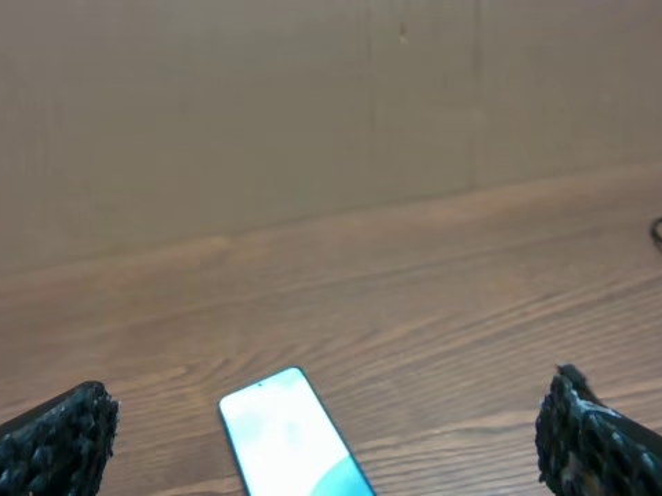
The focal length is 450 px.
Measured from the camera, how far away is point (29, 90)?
0.518 m

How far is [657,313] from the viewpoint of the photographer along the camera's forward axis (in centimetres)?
40.9

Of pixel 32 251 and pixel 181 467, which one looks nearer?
pixel 181 467

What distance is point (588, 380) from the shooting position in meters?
0.354

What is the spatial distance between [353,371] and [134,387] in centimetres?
20.0

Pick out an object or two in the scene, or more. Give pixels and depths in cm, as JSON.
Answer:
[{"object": "phone", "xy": [287, 434], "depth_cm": 33.5}, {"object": "brown wall", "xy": [305, 95], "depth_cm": 57.2}]

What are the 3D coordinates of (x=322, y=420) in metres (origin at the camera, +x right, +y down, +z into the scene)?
(-0.007, 0.132, 0.341)

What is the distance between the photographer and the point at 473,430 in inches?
12.95

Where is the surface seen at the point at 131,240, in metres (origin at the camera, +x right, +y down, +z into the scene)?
(-0.277, -0.011, 0.624)

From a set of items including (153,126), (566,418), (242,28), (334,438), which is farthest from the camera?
(153,126)

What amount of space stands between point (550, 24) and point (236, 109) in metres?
0.423

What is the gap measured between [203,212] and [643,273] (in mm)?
532

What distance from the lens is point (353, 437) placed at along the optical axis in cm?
33.6

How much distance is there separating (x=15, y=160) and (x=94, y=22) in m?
0.198

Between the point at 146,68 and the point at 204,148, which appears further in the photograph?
the point at 204,148

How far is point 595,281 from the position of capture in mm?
458

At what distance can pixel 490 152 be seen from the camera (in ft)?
2.129

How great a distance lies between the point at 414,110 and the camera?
603 mm
